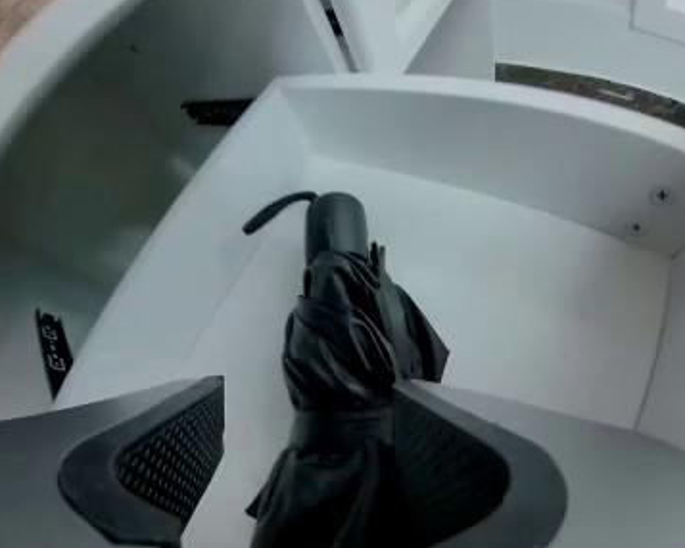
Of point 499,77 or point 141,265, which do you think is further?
point 499,77

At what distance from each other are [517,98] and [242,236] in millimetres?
213

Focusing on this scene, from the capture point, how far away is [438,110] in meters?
0.154

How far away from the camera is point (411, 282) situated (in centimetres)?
19.8

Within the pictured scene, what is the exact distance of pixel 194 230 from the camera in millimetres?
197

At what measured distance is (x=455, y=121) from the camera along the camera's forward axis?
0.508ft

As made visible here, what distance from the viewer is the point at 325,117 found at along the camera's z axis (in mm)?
204

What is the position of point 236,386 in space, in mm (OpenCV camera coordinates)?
(-80, 89, 212)

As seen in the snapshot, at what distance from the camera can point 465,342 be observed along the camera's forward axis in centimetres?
17.5

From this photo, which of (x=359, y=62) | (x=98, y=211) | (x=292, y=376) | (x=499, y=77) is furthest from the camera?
(x=499, y=77)

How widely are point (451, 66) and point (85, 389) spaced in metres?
0.788

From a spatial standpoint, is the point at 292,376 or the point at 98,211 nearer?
the point at 292,376

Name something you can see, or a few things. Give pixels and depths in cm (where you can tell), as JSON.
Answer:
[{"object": "umbrella", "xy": [332, 455]}, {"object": "open drawer", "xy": [515, 148], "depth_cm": 14.9}]

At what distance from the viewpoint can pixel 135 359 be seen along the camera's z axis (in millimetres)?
196

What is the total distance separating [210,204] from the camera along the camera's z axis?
19.8 centimetres

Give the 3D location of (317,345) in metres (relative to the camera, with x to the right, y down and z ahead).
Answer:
(-0.009, 0.026, 0.105)

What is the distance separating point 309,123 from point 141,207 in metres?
0.481

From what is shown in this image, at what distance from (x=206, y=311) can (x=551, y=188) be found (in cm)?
27.2
